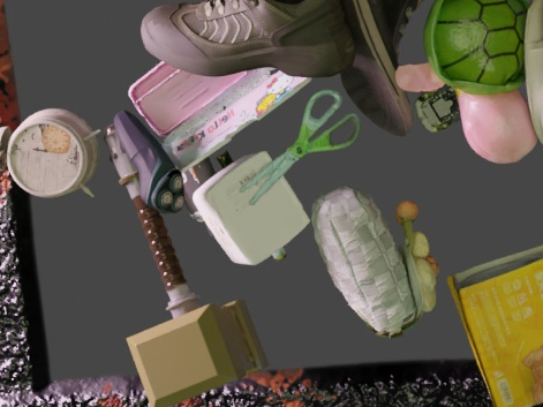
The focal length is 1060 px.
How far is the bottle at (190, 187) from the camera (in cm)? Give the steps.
Edge pixels: (210, 159), (197, 222)
Physical span across the line of sight ≈ 7.6 cm
Span in the image = √((210 − 197)² + (222 − 159)²) = 64 px
Depth = focal length × physical span / span in the image = 1060 × 7.6 / 64 = 125.9 cm
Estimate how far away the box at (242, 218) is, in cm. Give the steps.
Edge pixels: (221, 170), (279, 255)
Physical span across the line of sight ≈ 12.0 cm
Span in the image = √((279 − 221)² + (255 − 170)²) = 103 px
Depth = focal length × physical span / span in the image = 1060 × 12.0 / 103 = 123.5 cm
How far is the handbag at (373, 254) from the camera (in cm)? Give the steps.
Edge pixels: (348, 187), (398, 336)
Physical span across the line of sight ≈ 18.1 cm
Span in the image = √((398 − 348)² + (336 − 187)²) = 157 px
Depth = focal length × physical span / span in the image = 1060 × 18.1 / 157 = 122.2 cm
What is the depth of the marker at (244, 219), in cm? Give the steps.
Edge pixels: (223, 167), (281, 251)
Physical span across the line of sight ≈ 12.1 cm
Span in the image = √((281 − 223)² + (251 − 167)²) = 102 px
Depth = focal length × physical span / span in the image = 1060 × 12.1 / 102 = 125.7 cm
